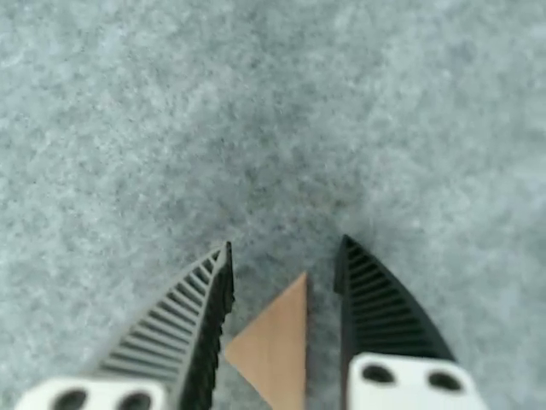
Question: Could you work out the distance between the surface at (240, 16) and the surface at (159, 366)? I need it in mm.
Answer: Approx. 109mm.

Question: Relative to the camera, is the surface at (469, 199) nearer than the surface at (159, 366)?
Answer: No.

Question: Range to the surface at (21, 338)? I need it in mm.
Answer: Approx. 132mm.

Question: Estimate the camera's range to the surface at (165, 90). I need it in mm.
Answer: Approx. 130mm.

